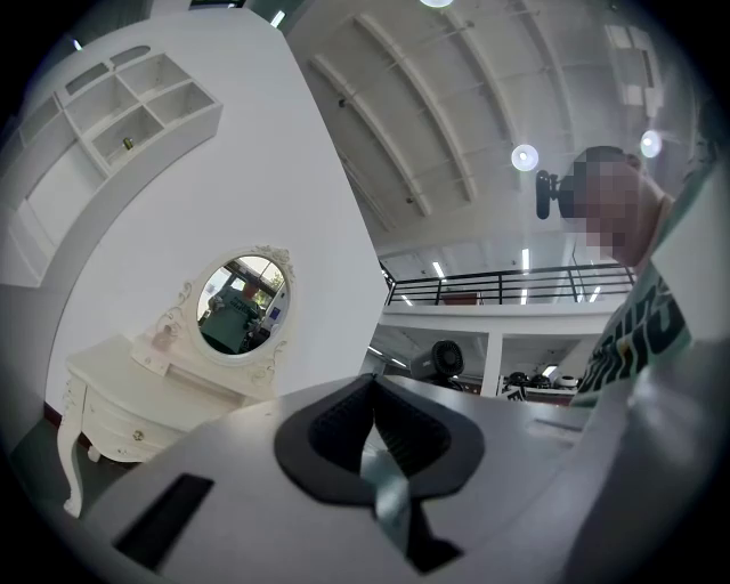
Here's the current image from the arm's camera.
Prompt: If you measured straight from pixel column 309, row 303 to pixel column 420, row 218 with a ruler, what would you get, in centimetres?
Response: 554.5 centimetres.

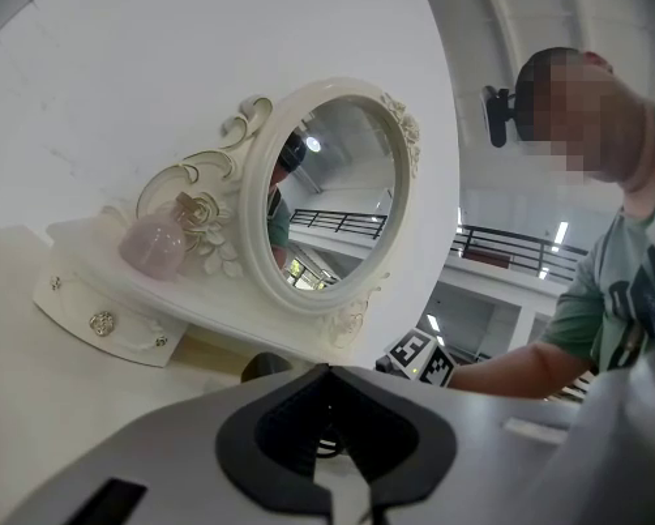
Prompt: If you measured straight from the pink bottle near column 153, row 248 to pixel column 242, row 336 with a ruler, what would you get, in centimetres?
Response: 15.4 centimetres.

